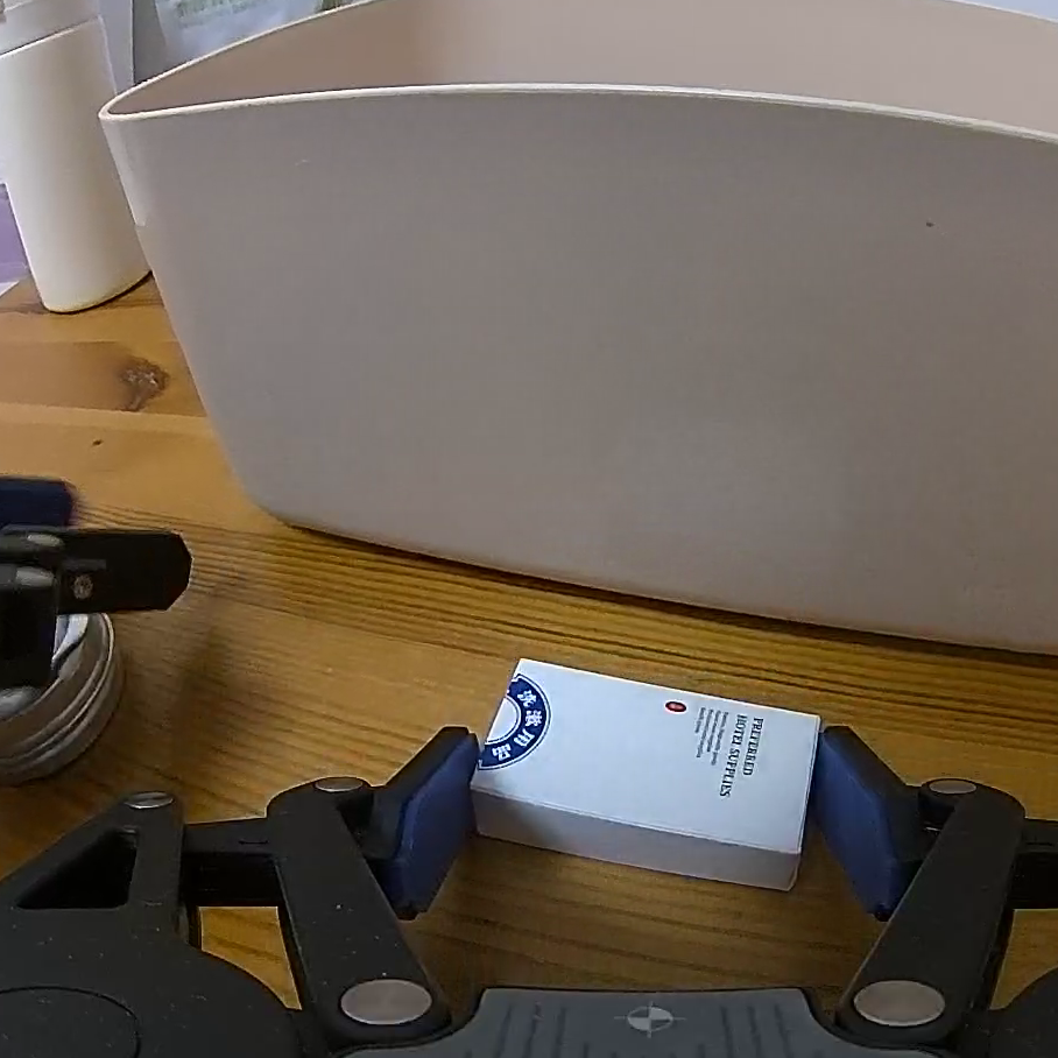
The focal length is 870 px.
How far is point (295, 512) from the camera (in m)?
0.204
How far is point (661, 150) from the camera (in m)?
0.111
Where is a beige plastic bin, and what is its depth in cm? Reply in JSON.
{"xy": [782, 298], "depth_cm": 12.5}
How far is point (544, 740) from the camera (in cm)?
13.7
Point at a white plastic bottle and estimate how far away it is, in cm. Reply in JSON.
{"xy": [30, 4], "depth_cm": 23.9}
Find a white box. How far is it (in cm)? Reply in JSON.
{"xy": [600, 767], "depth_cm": 13.3}
